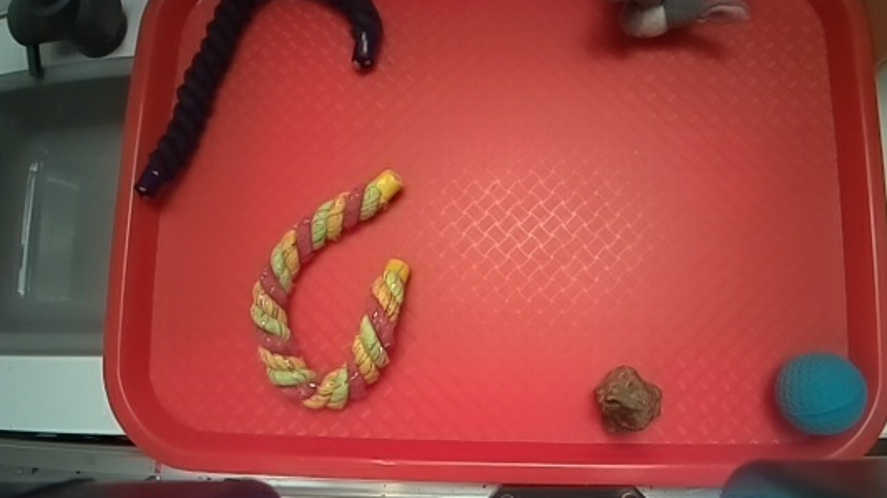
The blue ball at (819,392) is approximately 43 mm in width.
